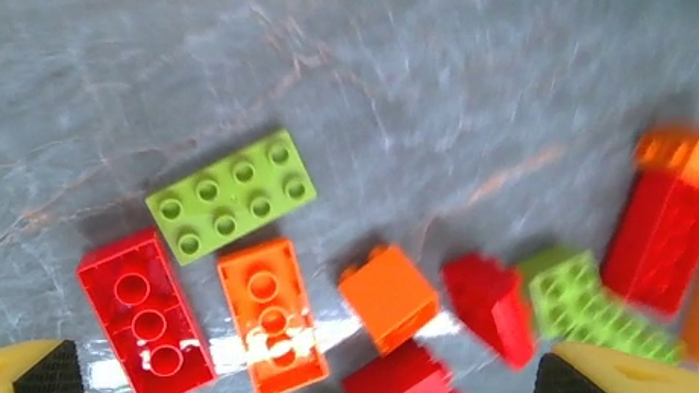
**Splitting the picture with one vertical line so the red lego @ (141, 305) and the lime green lego @ (252, 187) land on different sides, which side gets the red lego @ (141, 305): right or left?**
Left

**Would someone who claims the red lego @ (141, 305) lies left of the image centre be mistaken?**
No

**If you slide a sheet of paper up over the printed photo from its bottom edge, which of the red lego @ (141, 305) or the lime green lego @ (252, 187) gets hidden first?**
The red lego

